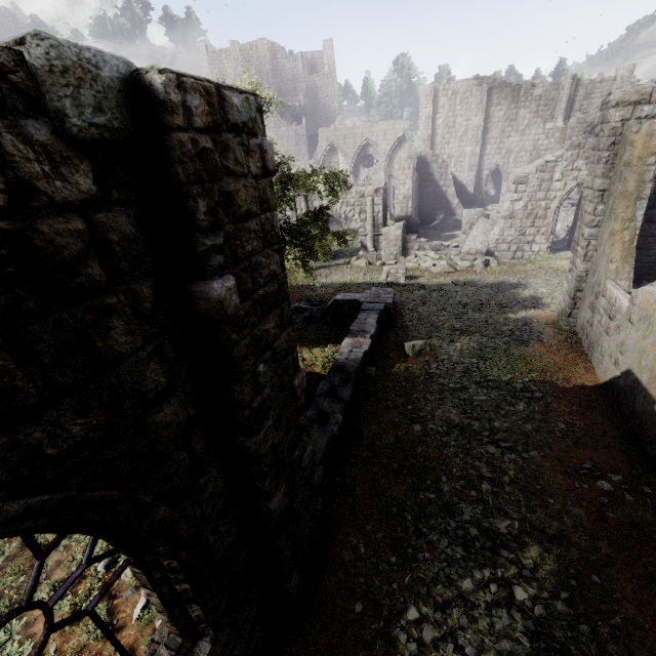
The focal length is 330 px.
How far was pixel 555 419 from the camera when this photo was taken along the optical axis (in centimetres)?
799

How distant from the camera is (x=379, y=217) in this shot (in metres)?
21.7

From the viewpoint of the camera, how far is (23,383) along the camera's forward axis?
1.67 meters

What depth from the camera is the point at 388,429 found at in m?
8.11

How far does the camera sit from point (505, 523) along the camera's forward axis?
5867mm

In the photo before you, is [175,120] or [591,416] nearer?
[175,120]

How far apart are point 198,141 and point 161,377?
1754 millimetres

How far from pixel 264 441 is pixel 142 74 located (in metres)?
3.16

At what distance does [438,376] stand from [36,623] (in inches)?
387

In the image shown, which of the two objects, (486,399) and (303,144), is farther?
(303,144)

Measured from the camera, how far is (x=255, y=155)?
120 inches

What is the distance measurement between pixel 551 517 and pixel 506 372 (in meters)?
4.76

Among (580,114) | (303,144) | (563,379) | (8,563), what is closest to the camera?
(8,563)

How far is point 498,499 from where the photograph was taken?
629cm

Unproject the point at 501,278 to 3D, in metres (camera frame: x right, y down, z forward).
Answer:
(9.38, -2.68, 17.70)

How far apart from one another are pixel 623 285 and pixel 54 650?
14561 mm

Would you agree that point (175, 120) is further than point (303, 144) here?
No

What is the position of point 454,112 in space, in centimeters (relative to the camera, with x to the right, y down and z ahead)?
(1299, -2214, 3366)

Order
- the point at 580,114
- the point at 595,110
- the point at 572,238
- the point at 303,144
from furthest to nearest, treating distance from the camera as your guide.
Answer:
1. the point at 303,144
2. the point at 595,110
3. the point at 580,114
4. the point at 572,238

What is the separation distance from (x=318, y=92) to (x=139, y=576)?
63244 millimetres

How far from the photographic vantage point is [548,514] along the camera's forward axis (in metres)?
5.95

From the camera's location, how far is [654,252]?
408 inches

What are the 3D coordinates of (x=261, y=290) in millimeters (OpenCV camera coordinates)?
(-665, -376, 3297)
